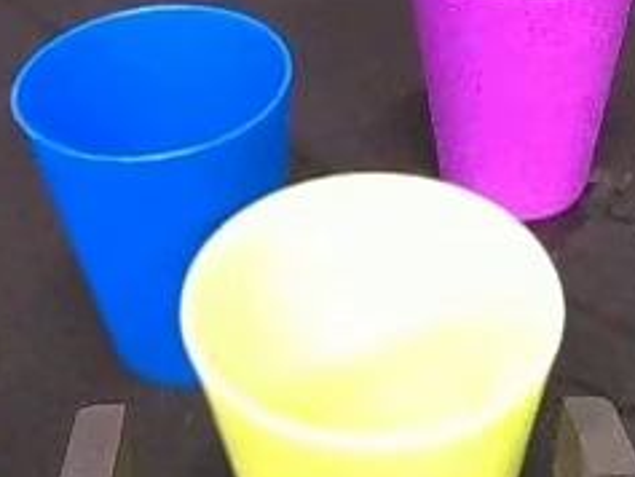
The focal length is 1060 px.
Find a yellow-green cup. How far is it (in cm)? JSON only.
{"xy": [371, 317], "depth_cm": 20.7}
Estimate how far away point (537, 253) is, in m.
0.181
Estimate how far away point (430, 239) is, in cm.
19.8
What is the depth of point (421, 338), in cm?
20.6
